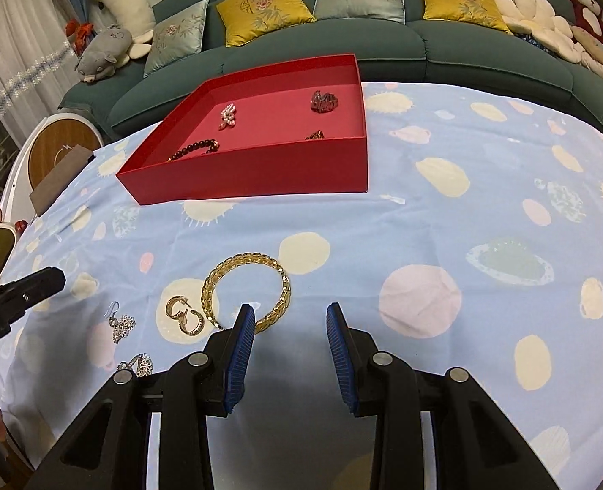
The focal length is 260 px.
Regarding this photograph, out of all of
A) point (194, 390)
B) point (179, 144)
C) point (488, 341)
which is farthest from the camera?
point (179, 144)

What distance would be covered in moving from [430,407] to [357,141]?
15.0 centimetres

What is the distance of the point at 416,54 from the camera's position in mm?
604

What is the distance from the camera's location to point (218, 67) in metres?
0.767

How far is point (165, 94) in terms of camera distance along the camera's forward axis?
0.831 meters

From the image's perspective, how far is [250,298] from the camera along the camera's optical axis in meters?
0.159

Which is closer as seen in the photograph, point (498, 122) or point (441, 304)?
point (441, 304)

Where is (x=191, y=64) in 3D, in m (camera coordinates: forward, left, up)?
(0.840, 0.459, 0.773)

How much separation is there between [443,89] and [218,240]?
350 millimetres

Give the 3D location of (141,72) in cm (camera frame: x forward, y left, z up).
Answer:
(104.4, 91.2, 100.3)

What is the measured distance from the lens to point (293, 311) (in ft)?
0.485

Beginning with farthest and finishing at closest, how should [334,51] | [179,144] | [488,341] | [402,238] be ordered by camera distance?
[334,51] → [179,144] → [402,238] → [488,341]

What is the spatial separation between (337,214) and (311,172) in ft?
0.118

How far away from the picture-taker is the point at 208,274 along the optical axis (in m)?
0.177

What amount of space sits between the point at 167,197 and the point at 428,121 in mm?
283

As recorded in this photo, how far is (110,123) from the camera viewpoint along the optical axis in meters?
0.944

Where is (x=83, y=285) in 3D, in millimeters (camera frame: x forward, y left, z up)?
(199, 227, -44)

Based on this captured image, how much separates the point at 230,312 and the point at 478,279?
15.7 centimetres

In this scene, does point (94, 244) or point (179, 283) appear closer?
point (179, 283)

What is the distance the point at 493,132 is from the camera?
208 millimetres

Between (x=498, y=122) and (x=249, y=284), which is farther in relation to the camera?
(x=498, y=122)

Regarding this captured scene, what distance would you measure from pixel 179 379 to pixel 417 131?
271 mm

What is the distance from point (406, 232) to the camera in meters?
0.163
